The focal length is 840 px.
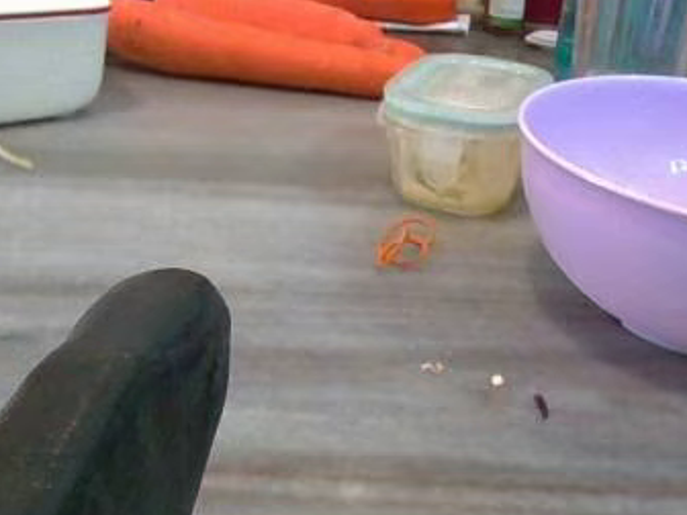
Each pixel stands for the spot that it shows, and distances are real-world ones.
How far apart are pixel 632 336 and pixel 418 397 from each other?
0.270 ft

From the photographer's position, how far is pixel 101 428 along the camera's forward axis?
69 millimetres

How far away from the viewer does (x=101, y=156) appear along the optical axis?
1.305ft

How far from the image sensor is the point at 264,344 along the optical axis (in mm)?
265

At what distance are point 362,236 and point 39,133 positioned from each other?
7.11 inches

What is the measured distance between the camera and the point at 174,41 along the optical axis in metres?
0.491

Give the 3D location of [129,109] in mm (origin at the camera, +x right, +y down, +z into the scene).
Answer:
(-110, -77, 455)

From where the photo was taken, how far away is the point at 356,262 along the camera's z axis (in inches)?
12.42

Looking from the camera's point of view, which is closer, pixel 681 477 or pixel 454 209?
pixel 681 477

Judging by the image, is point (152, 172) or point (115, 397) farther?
point (152, 172)

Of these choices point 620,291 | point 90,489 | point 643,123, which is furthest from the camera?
point 643,123

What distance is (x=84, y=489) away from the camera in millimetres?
64

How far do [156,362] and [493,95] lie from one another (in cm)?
30.0

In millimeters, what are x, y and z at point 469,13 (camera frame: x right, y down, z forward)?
(101, -195, 667)

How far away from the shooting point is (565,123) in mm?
299

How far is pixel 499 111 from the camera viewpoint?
340 mm

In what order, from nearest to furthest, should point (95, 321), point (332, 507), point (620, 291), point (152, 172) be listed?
point (95, 321) < point (332, 507) < point (620, 291) < point (152, 172)

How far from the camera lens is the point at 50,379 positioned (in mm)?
75

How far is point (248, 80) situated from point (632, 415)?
329 millimetres

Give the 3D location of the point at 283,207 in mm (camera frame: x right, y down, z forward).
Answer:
(-24, -21, 356)

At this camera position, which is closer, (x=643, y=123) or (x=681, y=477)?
(x=681, y=477)

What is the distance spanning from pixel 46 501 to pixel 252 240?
0.879 feet

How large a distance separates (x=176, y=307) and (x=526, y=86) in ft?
1.000
